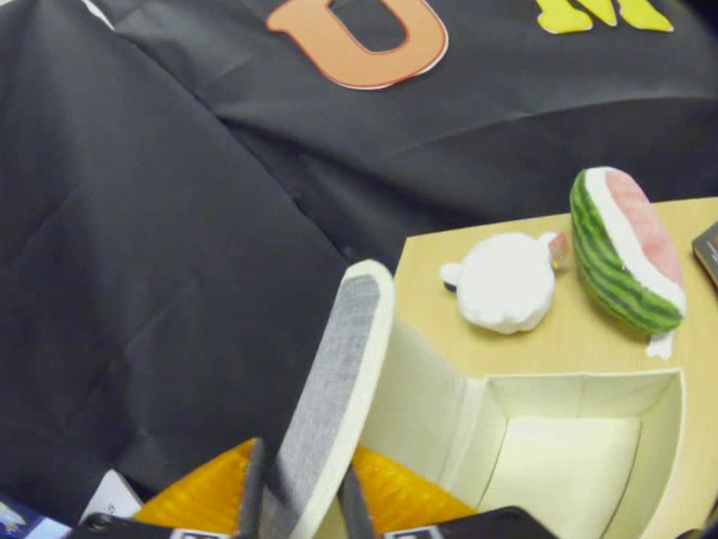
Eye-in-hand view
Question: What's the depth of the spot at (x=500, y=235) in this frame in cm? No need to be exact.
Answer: That's 49 centimetres.

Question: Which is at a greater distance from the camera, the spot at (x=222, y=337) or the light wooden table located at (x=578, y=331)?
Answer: The spot at (x=222, y=337) is the farther one.

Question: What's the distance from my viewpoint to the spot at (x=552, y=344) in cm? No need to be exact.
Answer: The depth is 44 centimetres.

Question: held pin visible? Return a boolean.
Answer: False

